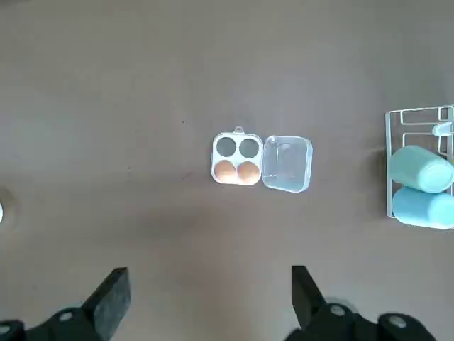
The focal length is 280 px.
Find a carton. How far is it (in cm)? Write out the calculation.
Position in the image: (260, 160)
Opposite edges: (211, 153), (310, 165)
Span in the image = √((310 − 211)² + (165 − 153)²) = 100 px
Physical span ≈ 19.5 cm
Depth = focal length × physical span / span in the image = 280 × 19.5 / 100 = 54.6 cm
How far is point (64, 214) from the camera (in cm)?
59.8
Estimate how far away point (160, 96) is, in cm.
57.2
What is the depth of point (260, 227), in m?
0.592
